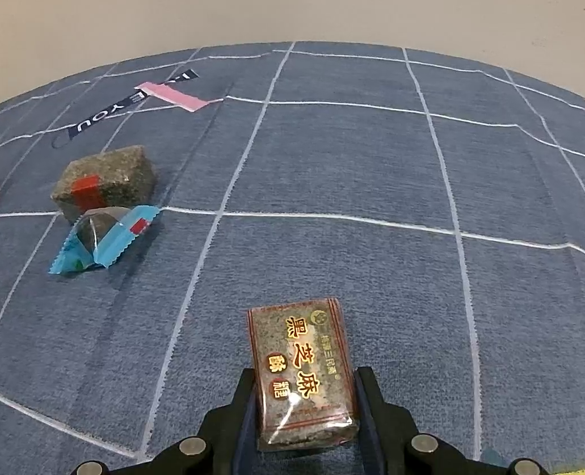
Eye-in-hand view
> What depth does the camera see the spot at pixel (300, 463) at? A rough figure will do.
0.10m.
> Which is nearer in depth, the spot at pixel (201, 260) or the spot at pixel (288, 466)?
The spot at pixel (288, 466).
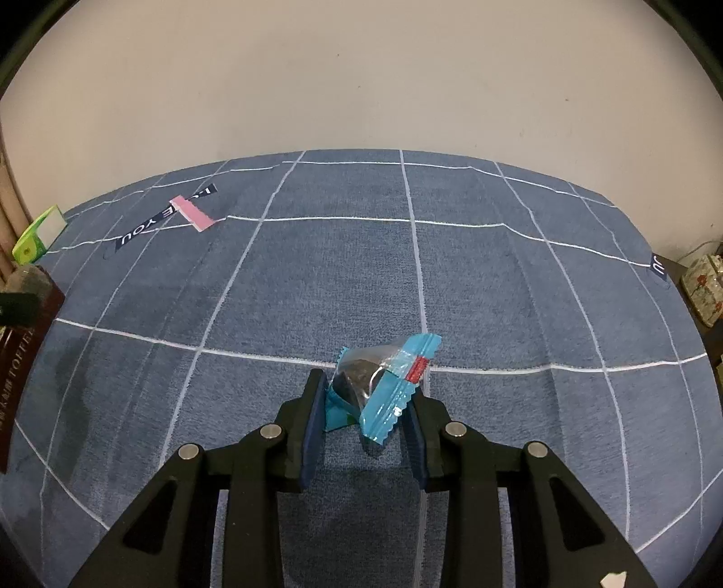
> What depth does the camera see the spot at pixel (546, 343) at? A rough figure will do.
0.14m.
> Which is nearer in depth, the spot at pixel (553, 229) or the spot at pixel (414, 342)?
The spot at pixel (414, 342).
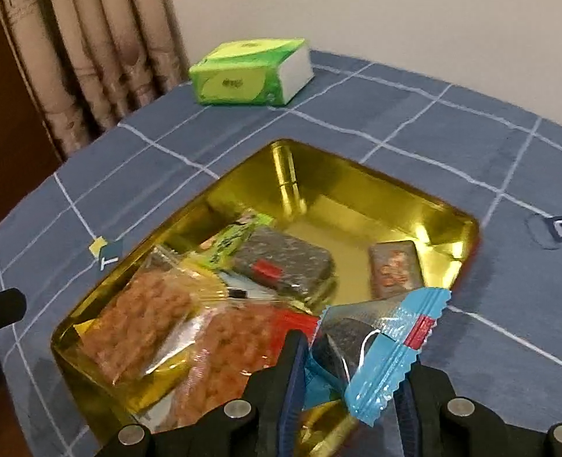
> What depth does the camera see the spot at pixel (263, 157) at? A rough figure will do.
0.28m.
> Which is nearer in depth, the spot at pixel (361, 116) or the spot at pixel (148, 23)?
The spot at pixel (361, 116).
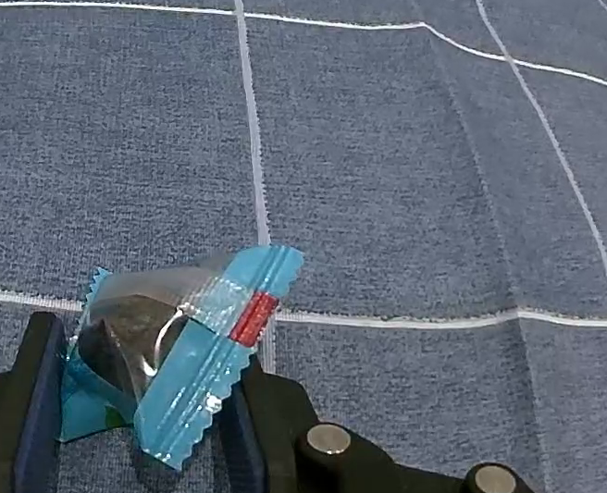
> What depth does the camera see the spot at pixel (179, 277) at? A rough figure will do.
0.10m.
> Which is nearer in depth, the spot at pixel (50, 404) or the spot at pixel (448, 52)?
The spot at pixel (50, 404).
